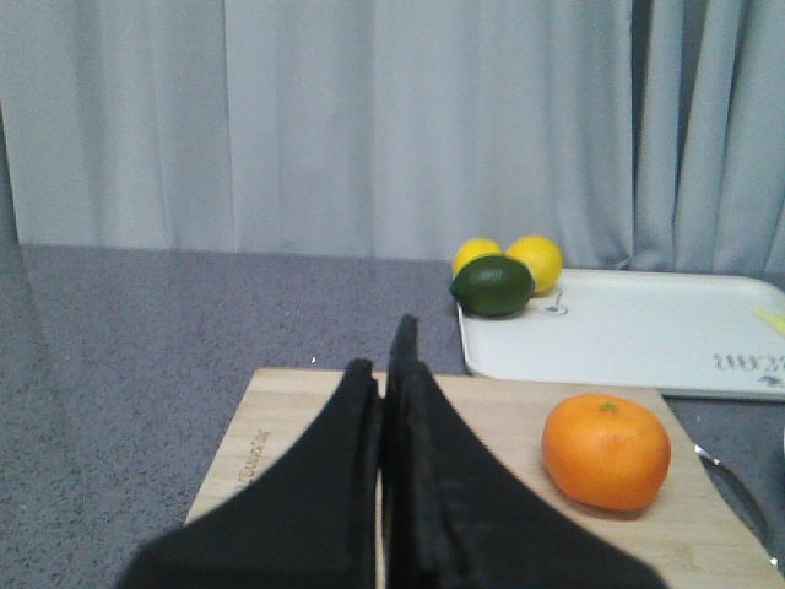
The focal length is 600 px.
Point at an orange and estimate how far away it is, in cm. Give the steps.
Pixel: (606, 447)
Edges: (591, 505), (618, 396)
Size in the image = sqrt((618 - 591)^2 + (505 - 396)^2) = 112 px
Actual size: about 6.8 cm
Depth = focal length * actual size / size in the image = 600 * 6.8 / 112 = 36.4 cm
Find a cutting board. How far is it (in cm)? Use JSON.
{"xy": [688, 534], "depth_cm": 35.7}
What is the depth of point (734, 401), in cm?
51.9
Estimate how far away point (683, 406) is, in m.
0.51
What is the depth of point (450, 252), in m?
0.82
